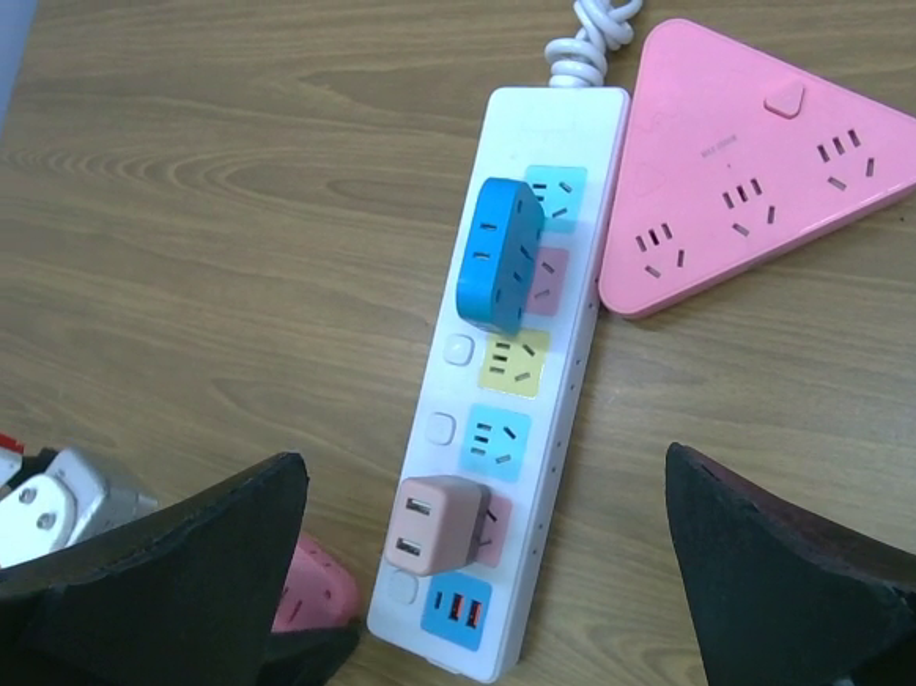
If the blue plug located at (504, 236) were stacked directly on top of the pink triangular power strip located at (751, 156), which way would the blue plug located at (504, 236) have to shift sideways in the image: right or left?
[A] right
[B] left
[A]
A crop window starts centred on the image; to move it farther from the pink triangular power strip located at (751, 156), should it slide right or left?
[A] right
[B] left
[B]
